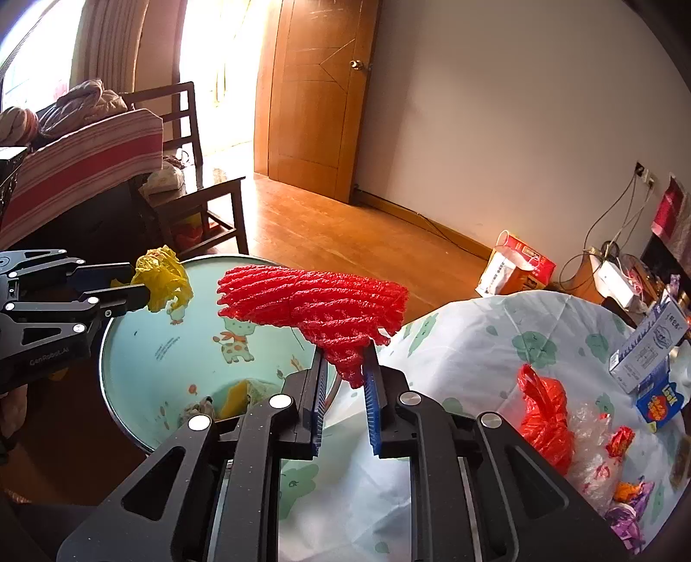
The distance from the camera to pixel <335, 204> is 70.1in.
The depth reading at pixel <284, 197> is 71.3in.
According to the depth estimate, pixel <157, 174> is 29.2in from the camera.
